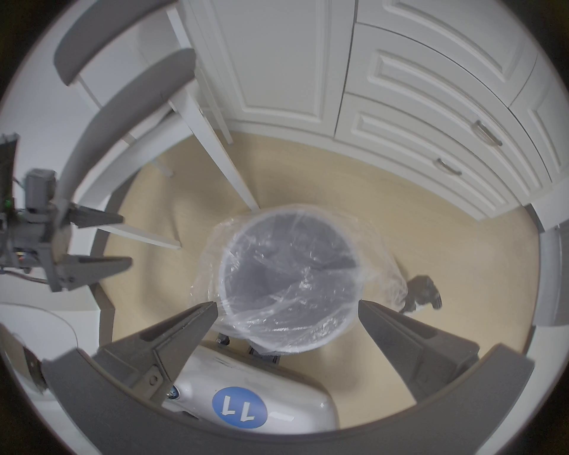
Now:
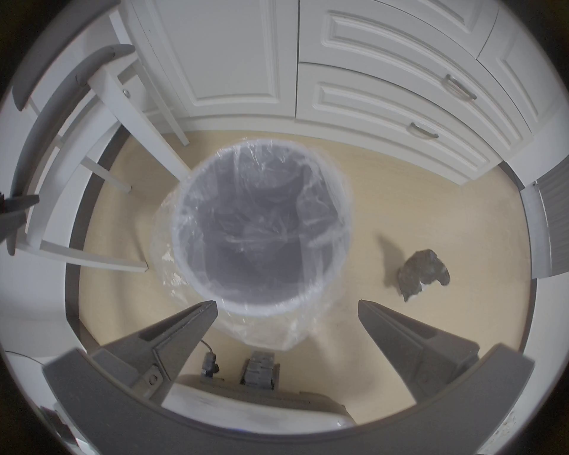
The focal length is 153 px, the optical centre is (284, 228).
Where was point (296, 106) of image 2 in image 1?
[336, 128]
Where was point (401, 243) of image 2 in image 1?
[407, 265]
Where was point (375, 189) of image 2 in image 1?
[394, 213]
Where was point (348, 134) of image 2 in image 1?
[378, 159]
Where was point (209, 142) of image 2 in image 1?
[251, 146]
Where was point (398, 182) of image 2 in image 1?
[417, 210]
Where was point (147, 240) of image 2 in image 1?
[185, 223]
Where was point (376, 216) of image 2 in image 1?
[390, 237]
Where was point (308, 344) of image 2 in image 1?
hidden
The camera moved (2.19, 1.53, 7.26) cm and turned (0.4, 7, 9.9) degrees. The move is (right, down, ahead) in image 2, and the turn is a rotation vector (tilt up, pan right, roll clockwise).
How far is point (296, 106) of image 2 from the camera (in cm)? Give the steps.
Match in image 1: (336, 128)
Lens distortion: too large to triangulate
Depth ≈ 38.5 cm
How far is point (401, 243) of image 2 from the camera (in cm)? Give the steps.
Match in image 1: (407, 265)
Lens distortion: too large to triangulate
Depth ≈ 40.1 cm
